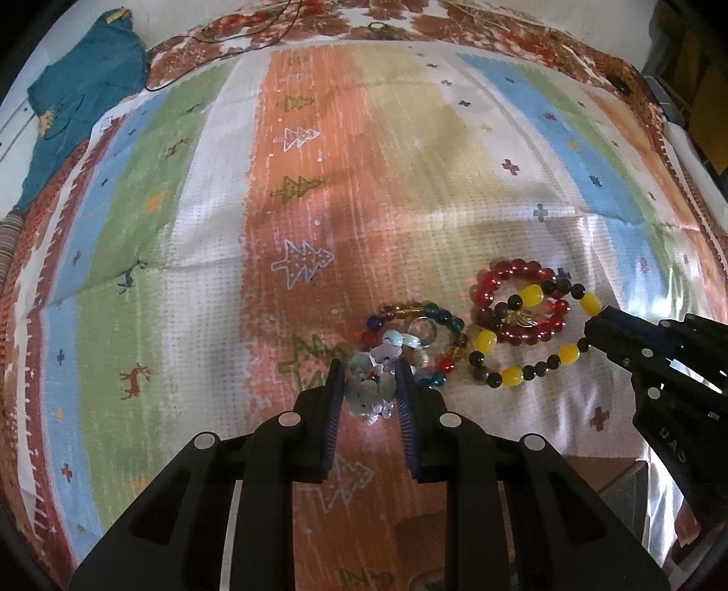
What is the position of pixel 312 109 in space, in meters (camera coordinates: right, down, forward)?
(-0.058, -0.197, 0.236)

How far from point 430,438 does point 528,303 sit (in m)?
0.11

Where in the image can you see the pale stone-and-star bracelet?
(371, 384)

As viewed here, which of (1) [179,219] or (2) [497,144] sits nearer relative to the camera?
(1) [179,219]

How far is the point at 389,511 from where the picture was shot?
12.6 cm

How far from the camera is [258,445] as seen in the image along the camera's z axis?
0.200 ft

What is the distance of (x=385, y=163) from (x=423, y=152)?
3.8cm

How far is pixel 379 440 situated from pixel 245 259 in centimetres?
14.3

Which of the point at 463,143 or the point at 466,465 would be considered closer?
the point at 466,465

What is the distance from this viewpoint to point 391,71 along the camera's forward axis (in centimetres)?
27.6

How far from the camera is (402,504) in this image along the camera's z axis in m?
0.13

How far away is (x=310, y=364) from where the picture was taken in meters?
0.16

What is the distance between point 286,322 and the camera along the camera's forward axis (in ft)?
0.54

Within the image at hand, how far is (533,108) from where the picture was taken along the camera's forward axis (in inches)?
10.67

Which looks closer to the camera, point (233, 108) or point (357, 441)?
point (357, 441)

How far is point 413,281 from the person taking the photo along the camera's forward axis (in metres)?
0.18

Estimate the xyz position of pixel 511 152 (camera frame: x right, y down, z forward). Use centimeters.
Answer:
(13.9, -14.4, 22.1)

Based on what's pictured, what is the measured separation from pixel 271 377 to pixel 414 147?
0.21m
